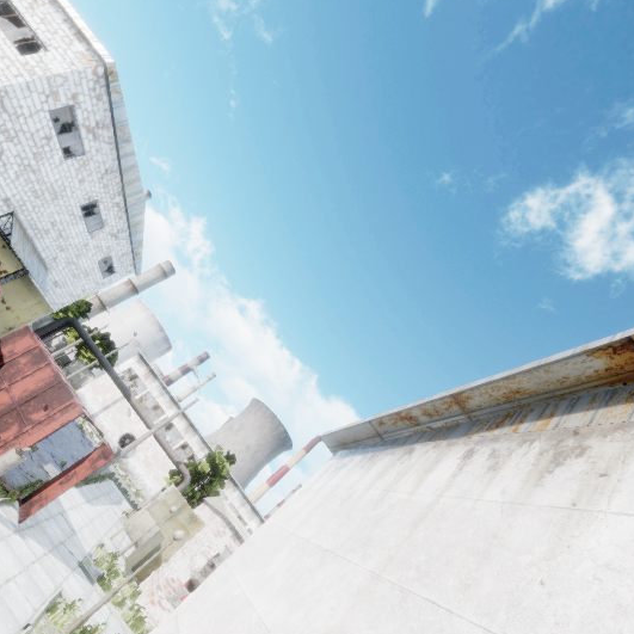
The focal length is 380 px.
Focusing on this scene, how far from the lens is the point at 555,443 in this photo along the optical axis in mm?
4704

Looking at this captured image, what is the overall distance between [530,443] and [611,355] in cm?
145

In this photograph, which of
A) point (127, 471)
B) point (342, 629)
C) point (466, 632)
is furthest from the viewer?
point (127, 471)

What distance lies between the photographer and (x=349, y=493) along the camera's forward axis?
24.7ft

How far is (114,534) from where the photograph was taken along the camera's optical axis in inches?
815

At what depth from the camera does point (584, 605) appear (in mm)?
2765

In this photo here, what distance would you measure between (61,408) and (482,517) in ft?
42.3

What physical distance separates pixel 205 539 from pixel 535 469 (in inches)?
691

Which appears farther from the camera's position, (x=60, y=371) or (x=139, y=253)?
(x=139, y=253)

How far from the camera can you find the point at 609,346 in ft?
15.7

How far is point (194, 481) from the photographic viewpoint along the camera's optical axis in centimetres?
3232

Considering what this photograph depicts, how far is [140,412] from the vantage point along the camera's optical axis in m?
30.7

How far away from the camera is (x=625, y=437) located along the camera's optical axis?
405 cm

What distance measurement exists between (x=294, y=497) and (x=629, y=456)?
7760mm

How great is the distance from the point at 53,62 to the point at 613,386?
804 inches

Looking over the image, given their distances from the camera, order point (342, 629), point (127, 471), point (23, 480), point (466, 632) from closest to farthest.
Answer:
1. point (466, 632)
2. point (342, 629)
3. point (23, 480)
4. point (127, 471)

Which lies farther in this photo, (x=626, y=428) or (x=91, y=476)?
(x=91, y=476)

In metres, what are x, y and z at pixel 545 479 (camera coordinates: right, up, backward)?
(2.51, -1.81, -4.25)

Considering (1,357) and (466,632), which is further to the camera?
(1,357)

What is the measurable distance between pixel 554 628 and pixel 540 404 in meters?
3.54

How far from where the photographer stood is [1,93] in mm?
14148

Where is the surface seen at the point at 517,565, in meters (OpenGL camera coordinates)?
(1.82, -2.28, -3.45)

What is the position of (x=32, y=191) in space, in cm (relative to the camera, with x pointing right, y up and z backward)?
(-1396, 608, -1849)
